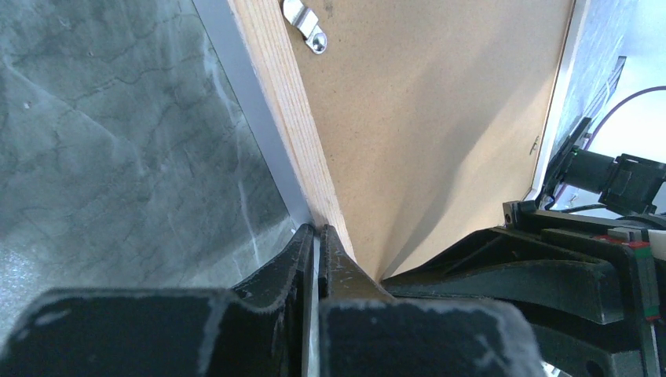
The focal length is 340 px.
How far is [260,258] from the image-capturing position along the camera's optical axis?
6.13 inches

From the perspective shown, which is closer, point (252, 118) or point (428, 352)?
point (428, 352)

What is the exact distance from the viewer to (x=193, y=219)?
0.406ft

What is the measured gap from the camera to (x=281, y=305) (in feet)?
0.209

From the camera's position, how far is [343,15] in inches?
4.90

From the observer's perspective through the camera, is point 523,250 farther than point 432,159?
No

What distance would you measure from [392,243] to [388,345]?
0.192 meters

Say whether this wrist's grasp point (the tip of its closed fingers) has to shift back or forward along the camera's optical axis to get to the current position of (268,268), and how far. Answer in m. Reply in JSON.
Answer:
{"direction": "back", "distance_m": 0.056}

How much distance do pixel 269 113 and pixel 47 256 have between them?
0.251 ft

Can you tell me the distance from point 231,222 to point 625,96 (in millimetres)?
895

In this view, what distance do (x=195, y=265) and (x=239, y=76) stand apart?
7.4 centimetres

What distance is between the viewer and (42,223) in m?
0.092

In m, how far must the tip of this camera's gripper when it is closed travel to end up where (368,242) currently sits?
0.056

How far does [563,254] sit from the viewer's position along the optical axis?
0.497 feet

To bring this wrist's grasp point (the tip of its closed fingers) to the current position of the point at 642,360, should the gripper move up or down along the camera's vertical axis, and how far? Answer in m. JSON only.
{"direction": "down", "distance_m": 0.048}

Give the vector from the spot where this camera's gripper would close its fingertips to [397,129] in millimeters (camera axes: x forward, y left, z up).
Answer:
(27, -40, 49)

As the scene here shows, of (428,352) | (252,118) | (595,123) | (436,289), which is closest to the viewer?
(428,352)

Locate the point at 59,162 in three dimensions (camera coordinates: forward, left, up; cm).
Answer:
(8.9, 7.3, 0.7)

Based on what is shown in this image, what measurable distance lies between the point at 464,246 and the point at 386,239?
0.047 m

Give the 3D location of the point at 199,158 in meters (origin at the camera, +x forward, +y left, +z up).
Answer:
(0.116, 0.046, 0.011)

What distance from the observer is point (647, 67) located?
0.649 metres

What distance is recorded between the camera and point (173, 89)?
0.336ft

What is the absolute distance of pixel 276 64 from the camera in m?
0.104

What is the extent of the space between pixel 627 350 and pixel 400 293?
0.103 m

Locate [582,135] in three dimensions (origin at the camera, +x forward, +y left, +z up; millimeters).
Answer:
(580, -433, 96)

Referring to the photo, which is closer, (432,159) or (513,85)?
(432,159)

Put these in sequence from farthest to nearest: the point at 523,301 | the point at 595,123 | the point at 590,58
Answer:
the point at 595,123, the point at 590,58, the point at 523,301
